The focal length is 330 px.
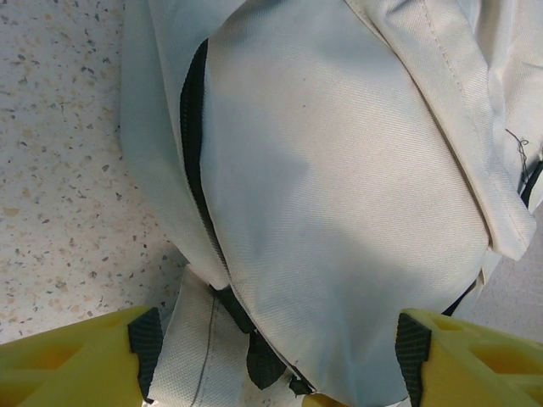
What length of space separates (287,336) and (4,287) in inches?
5.10

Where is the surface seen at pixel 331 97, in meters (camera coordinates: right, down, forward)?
(0.032, -0.056, 0.174)

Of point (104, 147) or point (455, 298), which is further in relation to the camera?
point (455, 298)

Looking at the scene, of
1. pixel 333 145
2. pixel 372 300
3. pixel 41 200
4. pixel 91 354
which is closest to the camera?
pixel 91 354

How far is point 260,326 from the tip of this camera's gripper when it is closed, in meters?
0.064

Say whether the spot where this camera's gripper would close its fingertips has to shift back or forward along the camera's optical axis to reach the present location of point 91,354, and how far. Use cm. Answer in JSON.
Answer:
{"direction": "back", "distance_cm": 2.6}

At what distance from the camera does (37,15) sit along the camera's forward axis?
0.144 meters

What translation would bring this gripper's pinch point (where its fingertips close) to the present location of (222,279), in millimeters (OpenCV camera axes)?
(-24, 2, 63)

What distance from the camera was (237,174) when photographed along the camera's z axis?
15.5 cm

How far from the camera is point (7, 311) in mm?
145

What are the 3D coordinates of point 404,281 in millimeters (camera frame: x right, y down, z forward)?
(87, 51, 214)

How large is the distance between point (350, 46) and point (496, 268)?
424mm

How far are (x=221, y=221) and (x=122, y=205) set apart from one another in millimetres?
60

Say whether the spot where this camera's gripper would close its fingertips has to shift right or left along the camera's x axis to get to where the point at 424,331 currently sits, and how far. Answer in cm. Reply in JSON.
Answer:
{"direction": "right", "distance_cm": 3.4}

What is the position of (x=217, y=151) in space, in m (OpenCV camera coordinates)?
(-0.025, -0.024, 0.151)

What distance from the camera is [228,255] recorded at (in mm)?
147

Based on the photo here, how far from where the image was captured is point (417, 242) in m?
0.212

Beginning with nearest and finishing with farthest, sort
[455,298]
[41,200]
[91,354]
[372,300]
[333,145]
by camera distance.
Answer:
1. [91,354]
2. [41,200]
3. [333,145]
4. [372,300]
5. [455,298]

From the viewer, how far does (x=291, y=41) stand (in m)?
0.165

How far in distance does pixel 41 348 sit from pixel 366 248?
0.551ft

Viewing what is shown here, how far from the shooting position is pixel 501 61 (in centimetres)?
23.2

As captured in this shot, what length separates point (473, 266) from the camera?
0.780 ft

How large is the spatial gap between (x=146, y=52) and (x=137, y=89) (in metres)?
0.018

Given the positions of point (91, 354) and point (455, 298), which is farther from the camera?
point (455, 298)

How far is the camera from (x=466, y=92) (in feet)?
0.629

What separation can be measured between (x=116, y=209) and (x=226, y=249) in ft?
0.215

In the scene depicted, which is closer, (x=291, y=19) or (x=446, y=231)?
(x=291, y=19)
